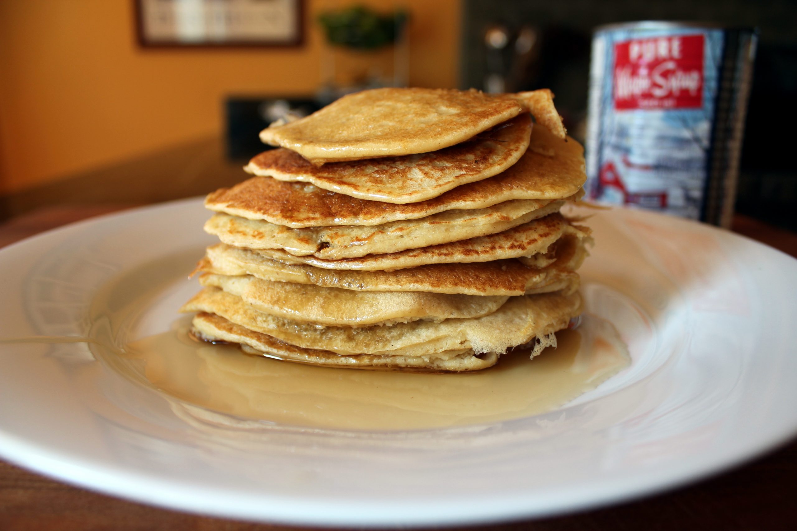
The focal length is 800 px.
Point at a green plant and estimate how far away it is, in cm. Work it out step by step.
Location: (362, 27)
Edge pixels: (321, 25), (403, 28)
Apparent size = √((403 − 321)² + (28 − 25)²) = 82 px
Real size ≈ 14.8 cm
Distance = focal length × real size / apparent size = 800 × 14.8 / 82 = 144.4 cm
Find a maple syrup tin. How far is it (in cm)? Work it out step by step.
Location: (668, 117)
Edge pixels: (662, 211), (674, 23)
Apparent size = √((674 − 662)² + (211 − 23)²) = 188 px
Real size ≈ 11.4 cm
Distance = focal length × real size / apparent size = 800 × 11.4 / 188 = 48.5 cm
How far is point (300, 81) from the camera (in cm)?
160.8
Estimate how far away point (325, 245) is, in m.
0.346
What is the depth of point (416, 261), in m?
0.335
